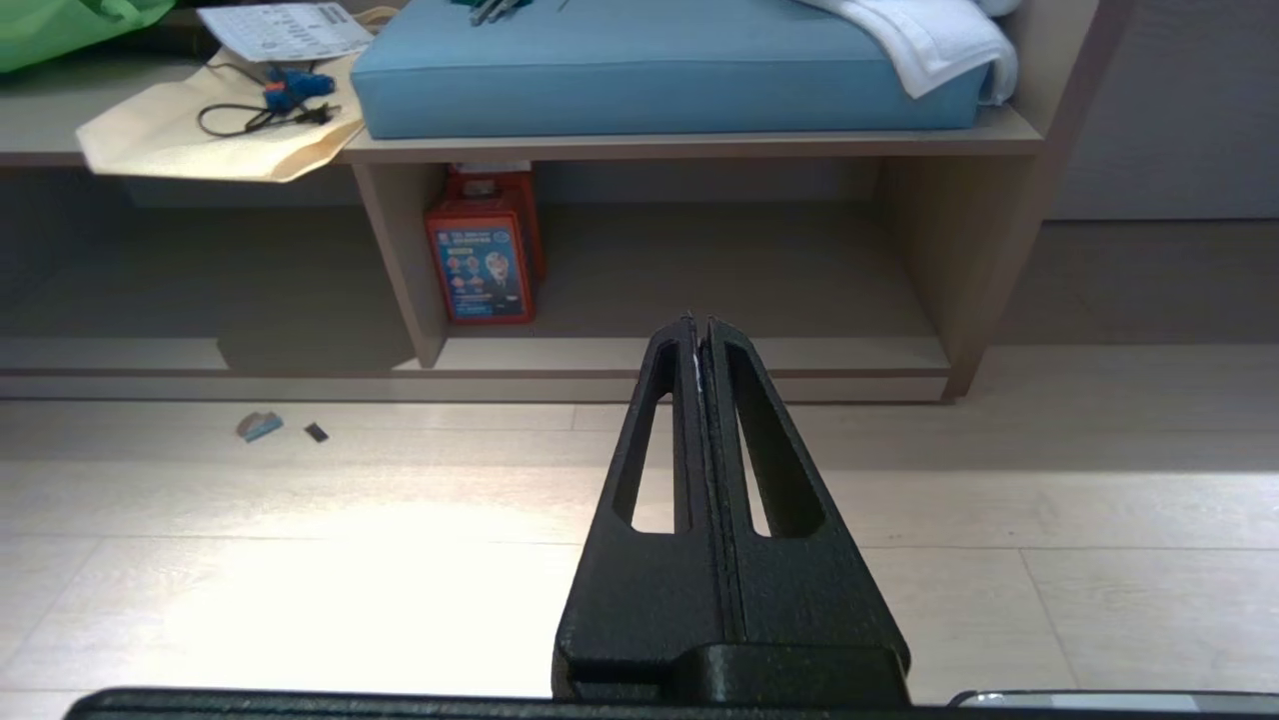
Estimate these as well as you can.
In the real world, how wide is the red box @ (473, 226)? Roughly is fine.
approximately 5 in

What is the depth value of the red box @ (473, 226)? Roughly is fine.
approximately 37 in

